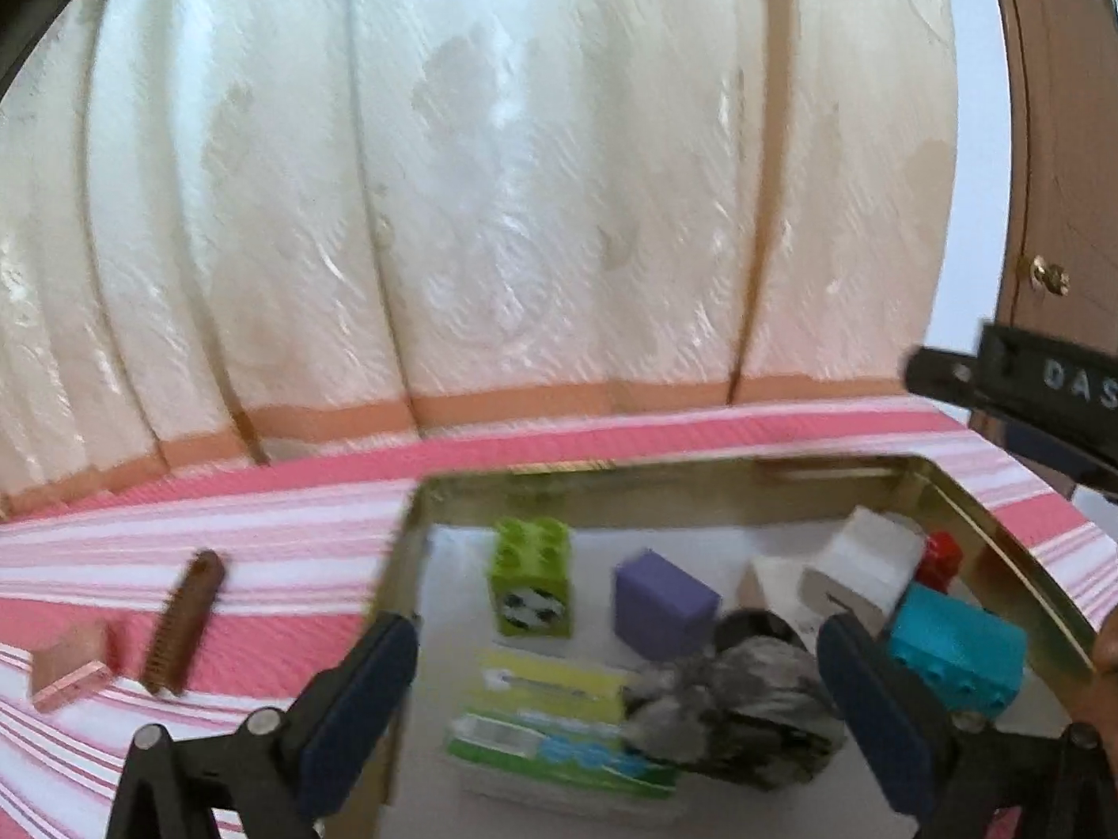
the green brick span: 48 millimeters
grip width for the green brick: 31 millimeters
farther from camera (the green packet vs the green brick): The green brick
